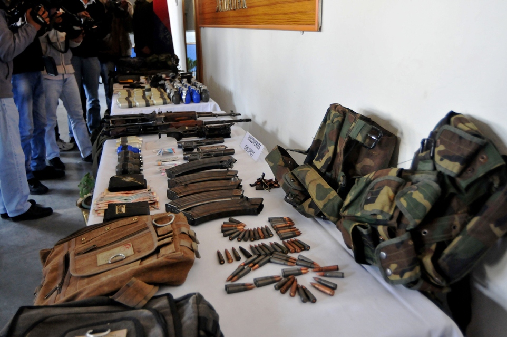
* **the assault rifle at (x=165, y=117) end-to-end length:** 0.7 metres
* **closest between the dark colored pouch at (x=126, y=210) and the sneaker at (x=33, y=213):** the dark colored pouch
